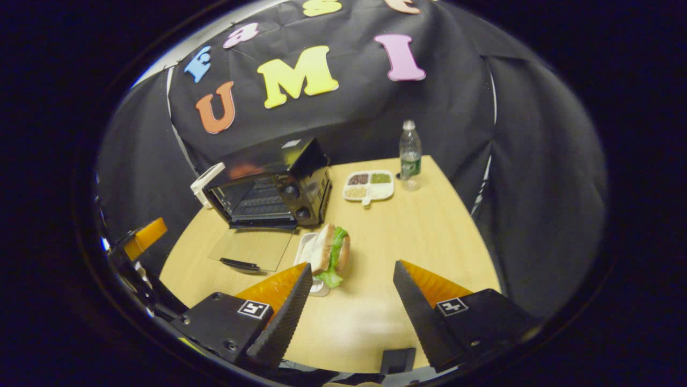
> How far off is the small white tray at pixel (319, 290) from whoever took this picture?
approximately 25.8 cm
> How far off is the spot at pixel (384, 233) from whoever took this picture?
approximately 38.5 cm
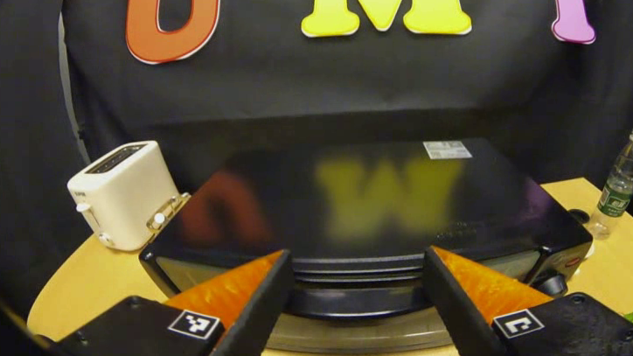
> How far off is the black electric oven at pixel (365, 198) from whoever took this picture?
approximately 20.0 cm
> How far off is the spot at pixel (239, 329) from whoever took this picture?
approximately 8.3 cm
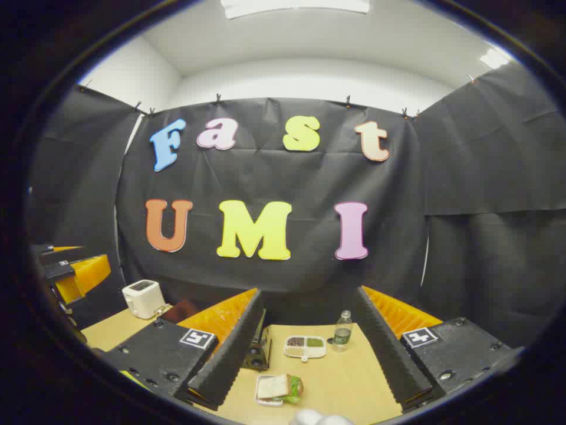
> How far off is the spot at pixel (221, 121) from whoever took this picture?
approximately 96.4 cm
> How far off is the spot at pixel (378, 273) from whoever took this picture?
approximately 79.6 cm
